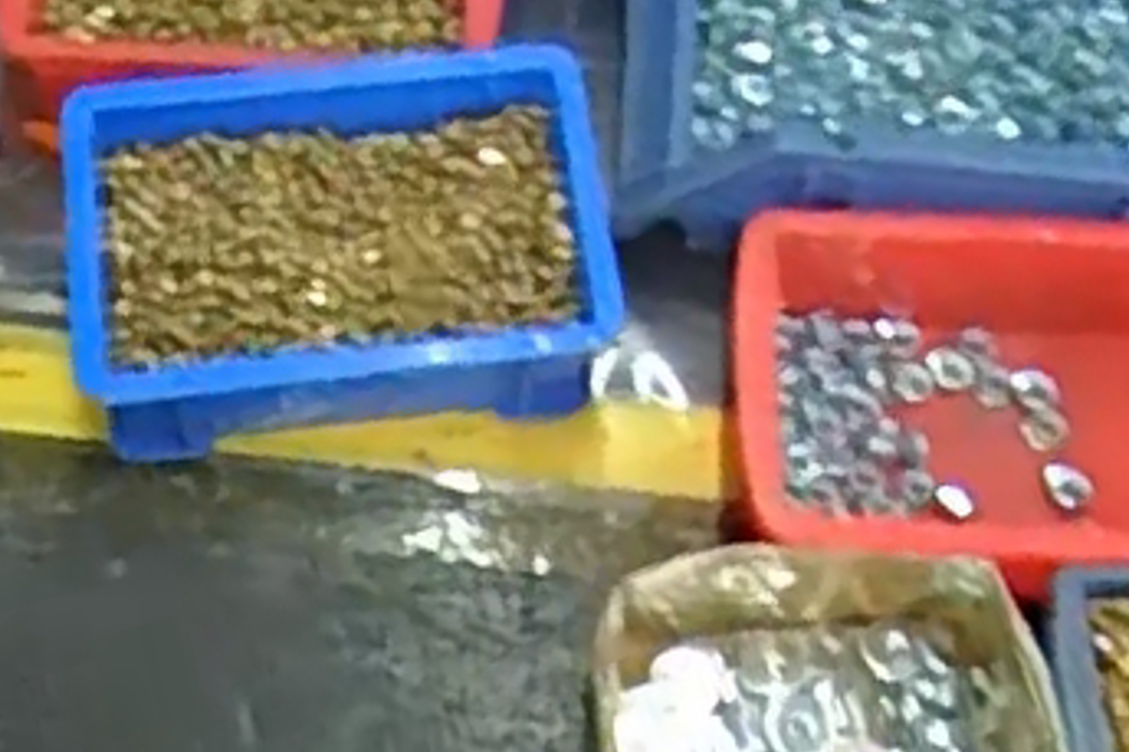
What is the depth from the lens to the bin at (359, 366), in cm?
53.5
